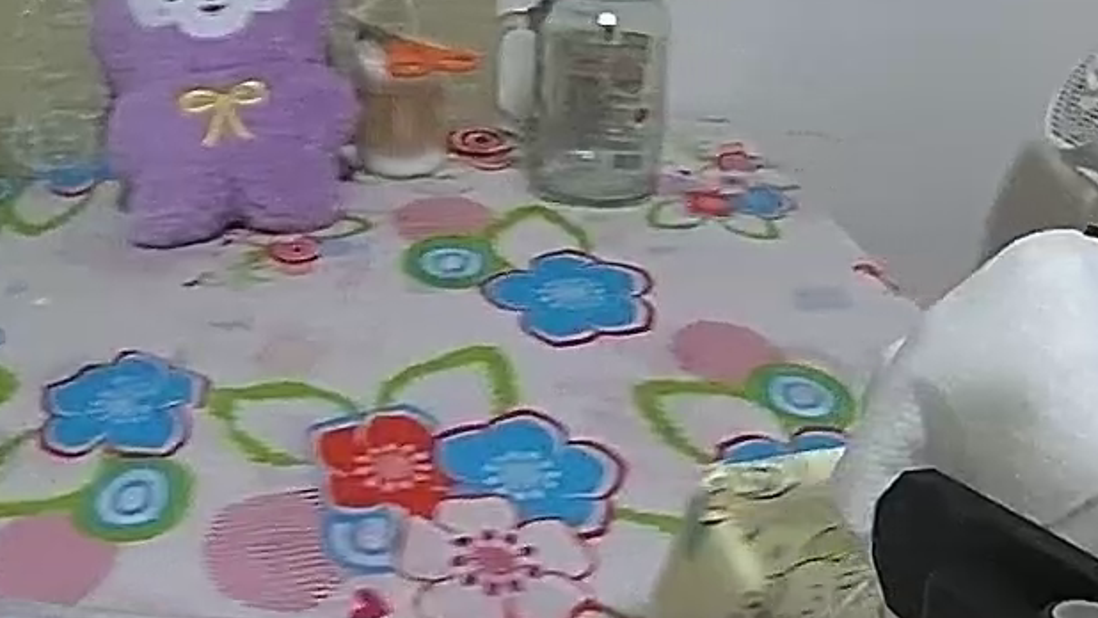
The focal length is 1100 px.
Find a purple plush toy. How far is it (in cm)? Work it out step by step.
Pixel: (230, 123)
Edge pixels: (105, 69), (326, 41)
Apparent span = sqrt((326 - 105)^2 + (69 - 41)^2) = 223 px
Actual span: about 12.4 cm
Depth = focal length * actual span / apparent span = 1100 * 12.4 / 223 = 61.2 cm
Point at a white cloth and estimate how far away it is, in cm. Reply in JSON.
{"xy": [1070, 379], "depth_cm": 10.7}
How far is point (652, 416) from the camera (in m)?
0.446
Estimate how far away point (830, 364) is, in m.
0.475
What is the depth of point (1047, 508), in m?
0.107
